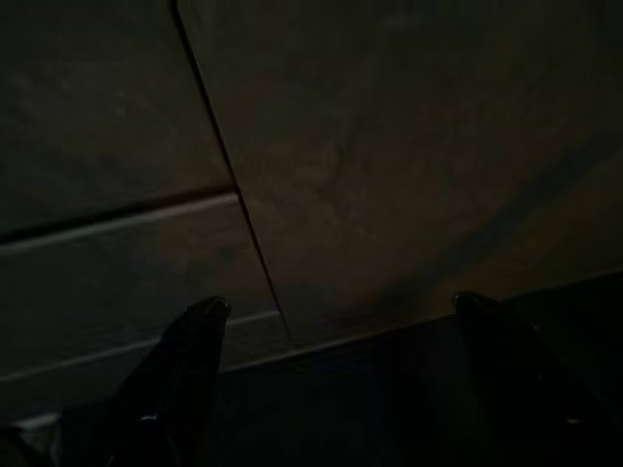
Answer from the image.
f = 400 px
[request] what is distance between point column 277, row 172 and point column 510, row 77
Give it in millimeters. Leave out the unit.
[reply] 150
[request] From the camera, how far is point column 282, row 295? Give it in millimeters. Leave out the unit.
[reply] 439
[request] Taking 120 millimeters as the threshold, is point column 358, row 122 beyond it from the camera?
[reply] yes
[request] Depth reading at point column 328, row 111? Give it in millimeters. Leave out the unit.
[reply] 223
